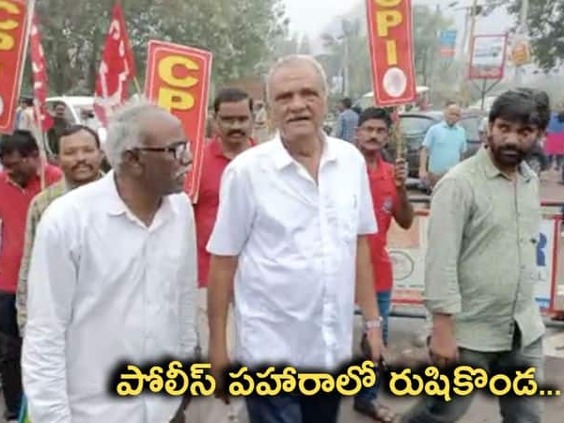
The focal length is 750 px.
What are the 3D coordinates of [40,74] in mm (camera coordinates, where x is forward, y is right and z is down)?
(4816, -1533, -870)

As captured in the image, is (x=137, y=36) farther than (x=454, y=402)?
Yes

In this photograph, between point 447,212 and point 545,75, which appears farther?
point 545,75

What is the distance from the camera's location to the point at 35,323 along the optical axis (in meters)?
2.15

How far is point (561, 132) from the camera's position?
55.4 ft

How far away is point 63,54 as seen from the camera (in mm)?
25100

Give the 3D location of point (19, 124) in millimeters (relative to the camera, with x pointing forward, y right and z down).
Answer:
(9546, -3309, -1096)

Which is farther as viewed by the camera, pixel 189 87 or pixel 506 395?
pixel 189 87

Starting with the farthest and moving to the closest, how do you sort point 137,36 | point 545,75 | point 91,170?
point 545,75 > point 137,36 > point 91,170

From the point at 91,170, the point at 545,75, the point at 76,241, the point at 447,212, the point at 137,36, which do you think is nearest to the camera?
the point at 76,241

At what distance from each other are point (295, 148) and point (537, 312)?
49.8 inches

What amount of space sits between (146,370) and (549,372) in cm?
343

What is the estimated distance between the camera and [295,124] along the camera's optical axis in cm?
245

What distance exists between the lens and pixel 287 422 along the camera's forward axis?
8.34ft

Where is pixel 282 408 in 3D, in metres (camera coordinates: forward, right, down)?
(2.55, 0.00, 0.67)

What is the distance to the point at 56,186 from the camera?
361cm

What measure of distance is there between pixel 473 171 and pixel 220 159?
153 cm

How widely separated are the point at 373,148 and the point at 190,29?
76.7ft

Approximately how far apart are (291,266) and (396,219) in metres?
1.95

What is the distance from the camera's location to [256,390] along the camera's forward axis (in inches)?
98.9

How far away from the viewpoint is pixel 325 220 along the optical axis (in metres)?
2.46

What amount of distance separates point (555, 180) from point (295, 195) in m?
15.0

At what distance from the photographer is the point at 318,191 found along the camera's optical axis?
97.3 inches
